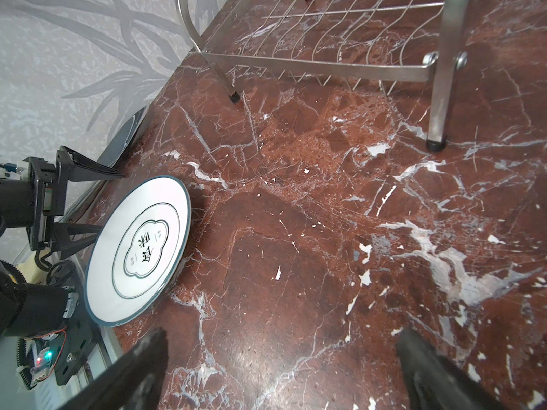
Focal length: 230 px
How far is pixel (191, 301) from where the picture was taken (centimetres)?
27.0
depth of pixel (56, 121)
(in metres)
0.526
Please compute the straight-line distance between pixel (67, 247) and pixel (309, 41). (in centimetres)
46.7
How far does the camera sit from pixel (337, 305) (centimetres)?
19.7
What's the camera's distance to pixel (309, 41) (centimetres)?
37.1
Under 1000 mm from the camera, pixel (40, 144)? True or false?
true
